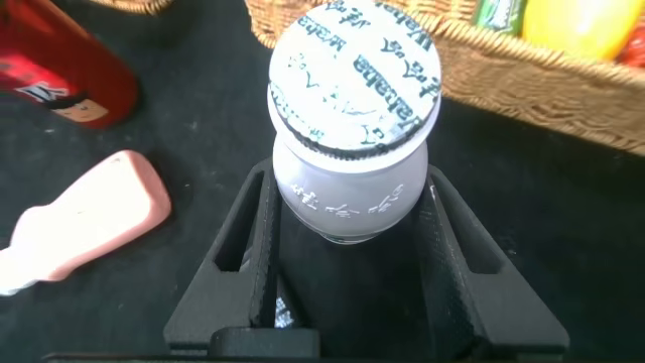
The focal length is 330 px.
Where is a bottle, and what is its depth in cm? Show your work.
Position in the image: (61, 71)
Opposite edges: (44, 104), (79, 27)
Span in pixels = sqrt((79 - 44)^2 + (104 - 27)^2) = 85 px
Real span ≈ 5.1 cm
Depth = focal length * real span / span in pixels = 330 * 5.1 / 85 = 19.8 cm
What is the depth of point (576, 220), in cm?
20.0
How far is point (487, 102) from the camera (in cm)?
20.8
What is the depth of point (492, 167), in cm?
21.0
